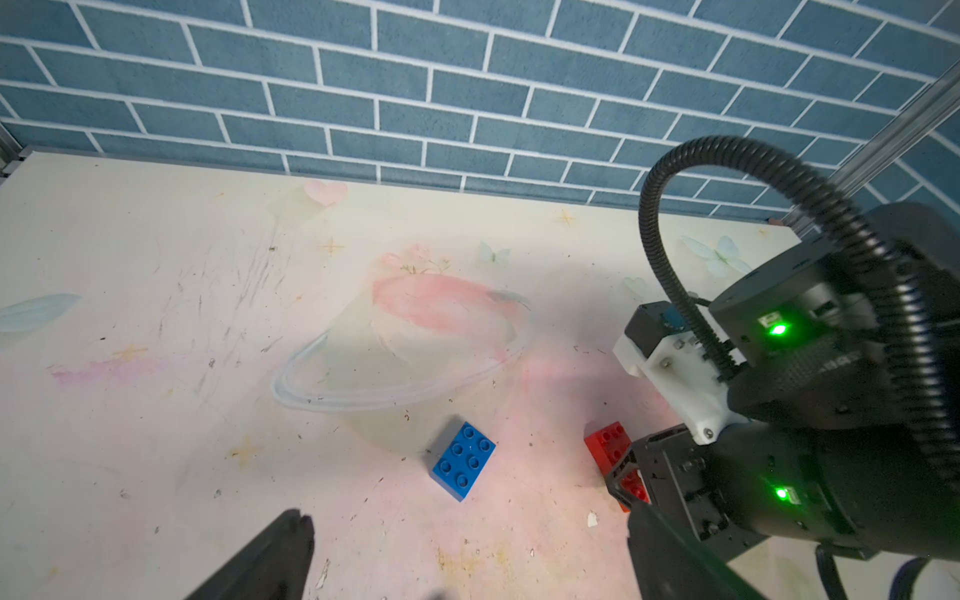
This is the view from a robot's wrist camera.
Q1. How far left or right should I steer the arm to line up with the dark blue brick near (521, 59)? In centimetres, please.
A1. Right by 6.0 centimetres.

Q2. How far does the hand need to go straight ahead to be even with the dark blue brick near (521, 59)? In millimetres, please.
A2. Approximately 402 millimetres.

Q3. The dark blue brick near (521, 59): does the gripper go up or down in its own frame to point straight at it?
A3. Up.

